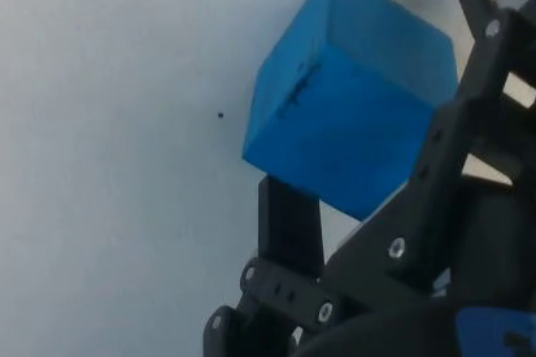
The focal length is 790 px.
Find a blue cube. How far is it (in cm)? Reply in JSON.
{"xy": [351, 86], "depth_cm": 22.1}
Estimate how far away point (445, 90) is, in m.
0.235
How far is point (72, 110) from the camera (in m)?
0.300
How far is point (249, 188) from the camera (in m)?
0.317
